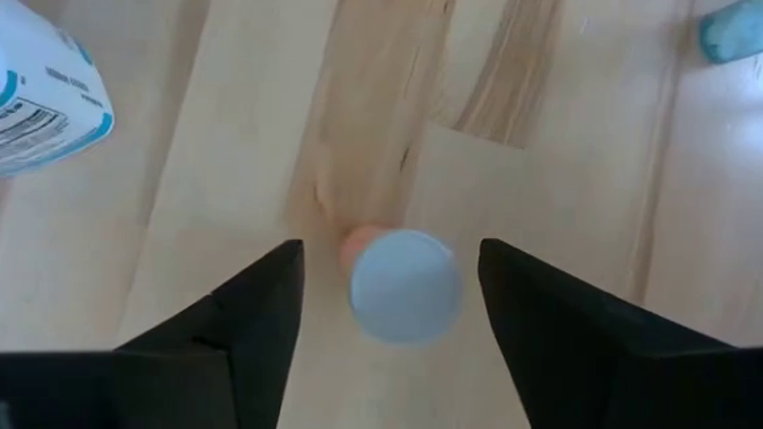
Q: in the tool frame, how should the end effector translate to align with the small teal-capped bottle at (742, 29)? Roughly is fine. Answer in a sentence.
Aiming the tool tip at the small teal-capped bottle at (742, 29) without moving forward requires 6 inches right and 2 inches up.
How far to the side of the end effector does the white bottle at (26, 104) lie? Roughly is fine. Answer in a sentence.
Compared with the fingertips, the white bottle at (26, 104) sits off to the side by 4 inches left.
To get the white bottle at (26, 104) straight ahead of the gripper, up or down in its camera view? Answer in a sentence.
In this camera frame, the fingers aim at the white bottle at (26, 104) once they move up.
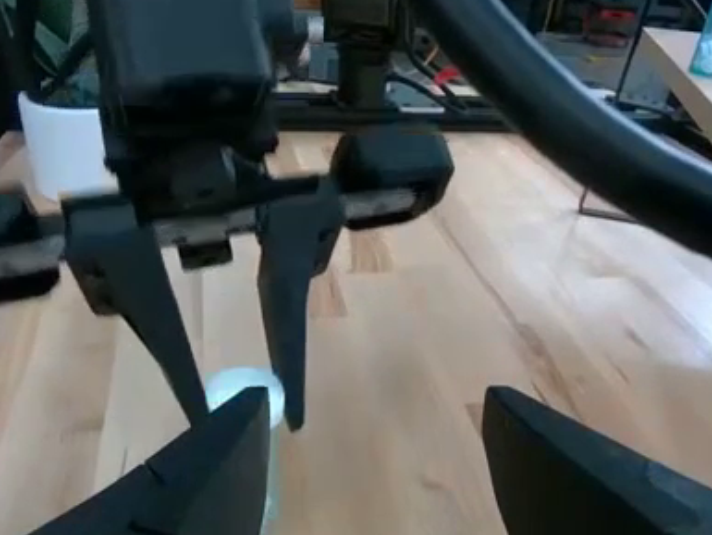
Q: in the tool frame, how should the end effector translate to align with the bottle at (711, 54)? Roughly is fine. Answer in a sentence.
Aiming the tool tip at the bottle at (711, 54) without moving forward requires 7 inches right and 3 inches up.
